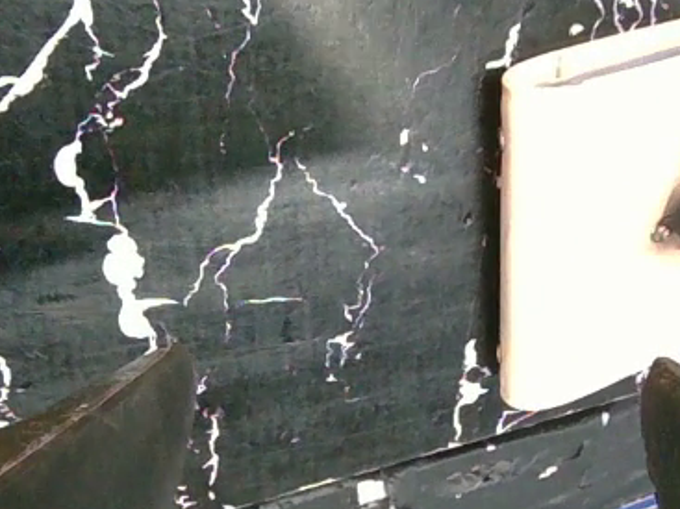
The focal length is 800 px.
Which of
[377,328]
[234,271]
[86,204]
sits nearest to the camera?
[86,204]

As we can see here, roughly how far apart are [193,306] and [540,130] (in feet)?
0.304

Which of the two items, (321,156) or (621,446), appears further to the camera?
(621,446)

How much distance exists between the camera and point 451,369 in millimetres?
241

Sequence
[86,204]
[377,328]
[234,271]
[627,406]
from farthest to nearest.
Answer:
[627,406]
[377,328]
[234,271]
[86,204]

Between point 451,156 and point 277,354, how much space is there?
69mm

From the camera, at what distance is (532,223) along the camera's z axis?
0.200 metres

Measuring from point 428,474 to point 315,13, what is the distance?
0.162 m

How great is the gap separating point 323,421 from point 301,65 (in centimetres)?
10.7

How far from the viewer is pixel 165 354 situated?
0.139 metres

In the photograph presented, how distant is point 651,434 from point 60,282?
0.415 feet

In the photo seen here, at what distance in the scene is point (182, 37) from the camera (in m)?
0.162

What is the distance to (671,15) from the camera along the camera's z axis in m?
0.201

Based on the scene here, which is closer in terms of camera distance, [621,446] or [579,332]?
[579,332]

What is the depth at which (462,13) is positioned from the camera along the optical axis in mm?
180

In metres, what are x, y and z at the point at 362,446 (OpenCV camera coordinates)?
(0.007, 0.059, 0.245)

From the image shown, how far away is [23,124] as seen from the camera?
16.1 cm

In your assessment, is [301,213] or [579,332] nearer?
[301,213]

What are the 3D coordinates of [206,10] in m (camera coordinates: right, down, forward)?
(-0.026, -0.048, 0.161)

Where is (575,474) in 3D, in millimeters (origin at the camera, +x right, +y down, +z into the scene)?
(91, 85, 301)

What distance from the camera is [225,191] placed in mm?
184

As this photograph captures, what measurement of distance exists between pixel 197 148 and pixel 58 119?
1.10 inches

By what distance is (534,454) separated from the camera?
0.283m
